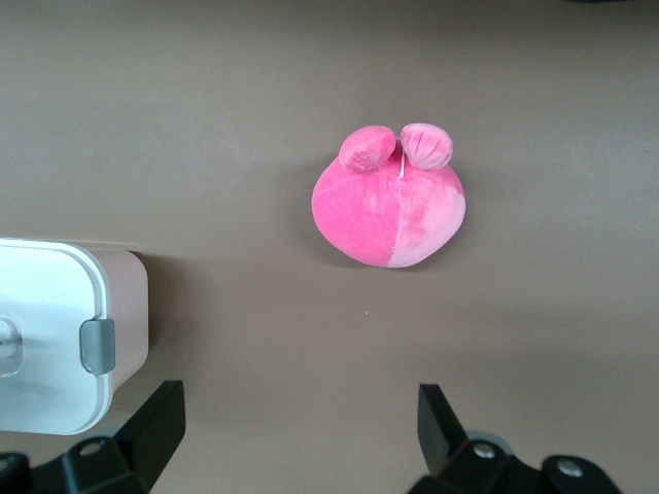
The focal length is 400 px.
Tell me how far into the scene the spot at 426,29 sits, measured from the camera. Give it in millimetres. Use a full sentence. Relative to the camera, the spot at 426,29 sits at a depth of 539 millimeters.
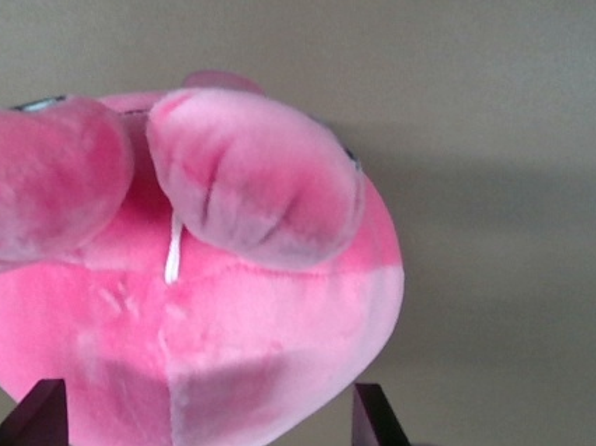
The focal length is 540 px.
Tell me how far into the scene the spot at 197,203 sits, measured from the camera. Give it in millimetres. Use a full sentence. Relative to the camera, the spot at 197,203 sits at a depth of 115 millimeters.
